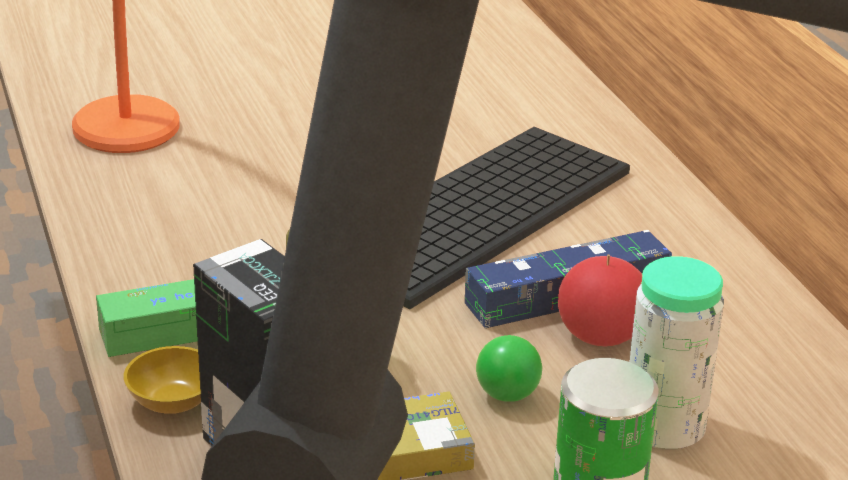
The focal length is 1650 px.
Along the camera's viewing axis, the ball at (509, 368) is 1.4 meters out.
The point at (65, 150) is at a depth of 1.8 meters.
The jar at (678, 344) has a depth from the camera of 1.3 meters.
Measured from the camera, the closer of the point at (79, 435) and the keyboard at (503, 204) is the keyboard at (503, 204).
